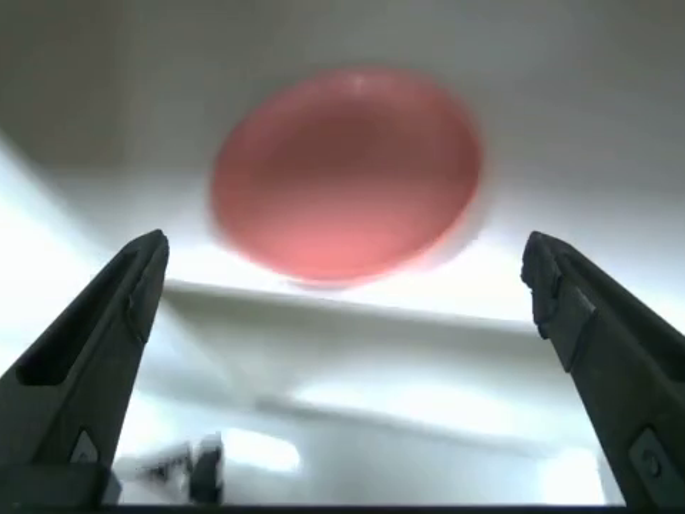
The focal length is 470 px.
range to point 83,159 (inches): 13.2
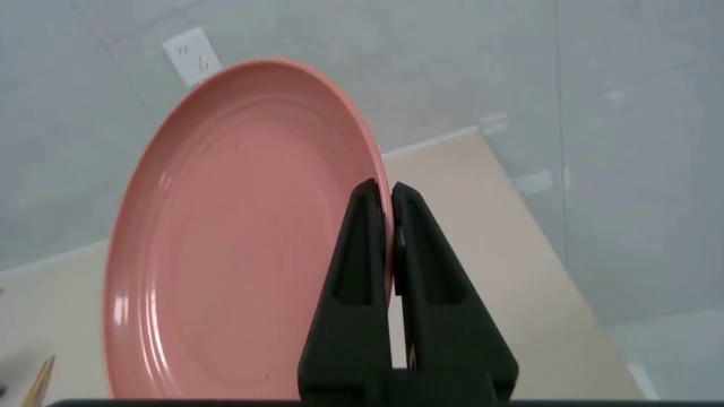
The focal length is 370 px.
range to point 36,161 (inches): 31.0
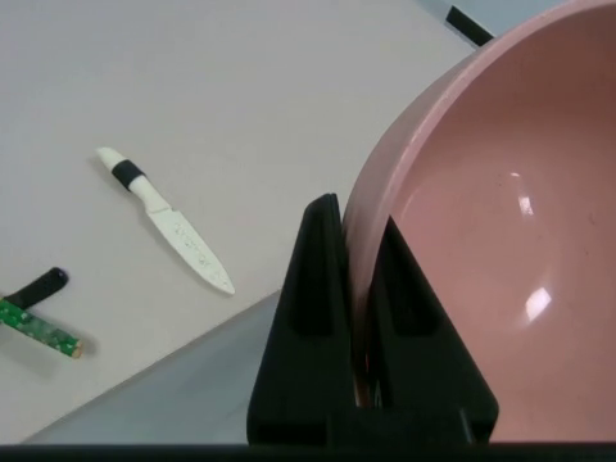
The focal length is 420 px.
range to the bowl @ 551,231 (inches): 6.2
